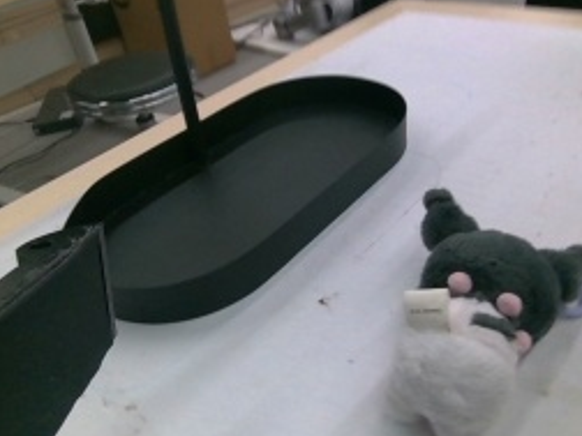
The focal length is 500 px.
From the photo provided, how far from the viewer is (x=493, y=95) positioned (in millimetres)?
458

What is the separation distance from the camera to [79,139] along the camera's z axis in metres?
2.085

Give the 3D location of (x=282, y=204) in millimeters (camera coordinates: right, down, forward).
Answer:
(-6, -10, 367)

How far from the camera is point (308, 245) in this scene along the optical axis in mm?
328

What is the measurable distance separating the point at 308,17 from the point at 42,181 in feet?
4.813

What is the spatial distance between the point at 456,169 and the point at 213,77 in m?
2.179

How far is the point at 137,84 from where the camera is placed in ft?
3.757

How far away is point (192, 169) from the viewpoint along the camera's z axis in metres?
0.422

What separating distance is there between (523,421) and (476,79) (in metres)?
0.363

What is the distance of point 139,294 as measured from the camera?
0.275 m

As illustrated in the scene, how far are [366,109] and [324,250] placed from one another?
18.7cm

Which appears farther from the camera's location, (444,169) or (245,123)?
(245,123)

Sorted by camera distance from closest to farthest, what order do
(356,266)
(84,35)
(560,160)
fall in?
(356,266) < (560,160) < (84,35)

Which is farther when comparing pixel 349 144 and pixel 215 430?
pixel 349 144

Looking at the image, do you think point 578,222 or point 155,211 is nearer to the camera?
point 578,222

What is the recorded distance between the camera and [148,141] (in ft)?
1.713

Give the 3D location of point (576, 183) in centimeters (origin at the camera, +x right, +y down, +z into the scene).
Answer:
(19.7, -2.4, 34.0)

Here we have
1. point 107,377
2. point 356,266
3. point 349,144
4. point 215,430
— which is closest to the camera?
point 215,430

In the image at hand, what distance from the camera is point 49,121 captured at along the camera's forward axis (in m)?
2.165

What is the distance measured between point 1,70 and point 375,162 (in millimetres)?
1709

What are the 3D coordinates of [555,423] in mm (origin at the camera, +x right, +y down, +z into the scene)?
(114, 89, 213)

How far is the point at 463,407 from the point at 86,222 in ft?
0.924

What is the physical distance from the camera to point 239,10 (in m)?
2.925
